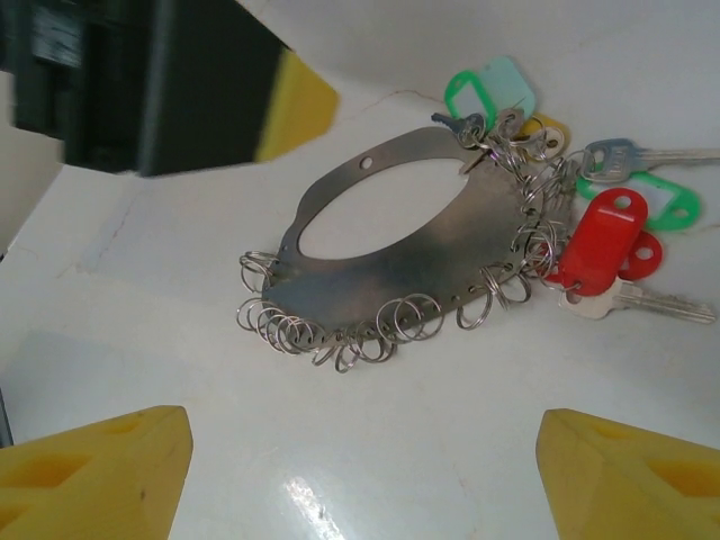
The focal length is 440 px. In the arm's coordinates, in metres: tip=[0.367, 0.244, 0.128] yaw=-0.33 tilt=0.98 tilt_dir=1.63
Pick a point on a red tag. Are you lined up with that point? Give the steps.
Red tag: at (602, 239)
Where the gripper would land, going straight down: (497, 443)
Error right in the image ≈ 0.055 m
Error up in the image ≈ 0.078 m
Image right, in the arm's axes = (cos(yaw), sin(yaw)) = (cos(-0.33), sin(-0.33)) = (0.946, -0.324)
Image up, in the arm's axes = (-sin(yaw), cos(yaw)) = (0.324, 0.946)
Move = error right * image right + error up * image up = 0.055 * (0.946, -0.324) + 0.078 * (0.324, 0.946) = (0.077, 0.056) m
New position = tip + move = (0.367, 0.244) + (0.077, 0.056) = (0.444, 0.300) m
Distance to move = sqrt(0.077^2 + 0.056^2) = 0.095 m
Lined up (within 0.02 m)? 0.095 >= 0.02, so no
